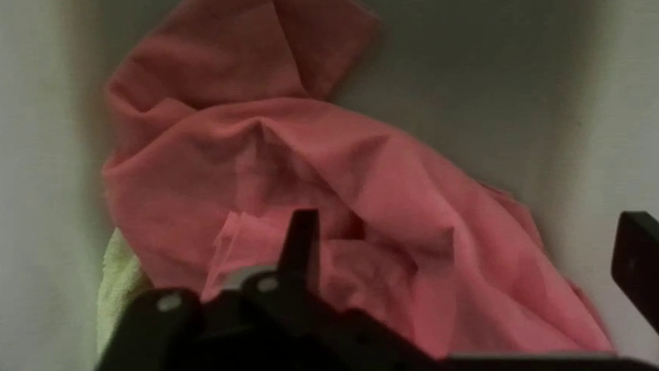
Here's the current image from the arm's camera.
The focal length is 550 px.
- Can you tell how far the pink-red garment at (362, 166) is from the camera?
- 22.0 cm
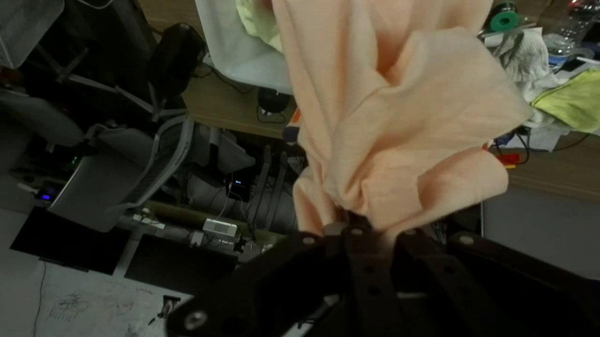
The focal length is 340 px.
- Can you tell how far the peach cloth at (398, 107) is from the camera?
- 12.5 cm
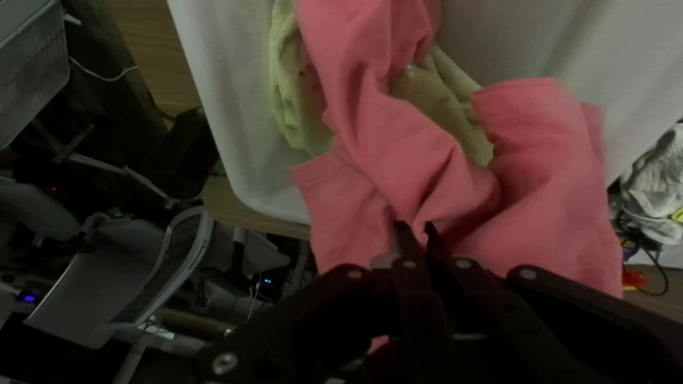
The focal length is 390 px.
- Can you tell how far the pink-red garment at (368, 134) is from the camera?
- 15.6 cm
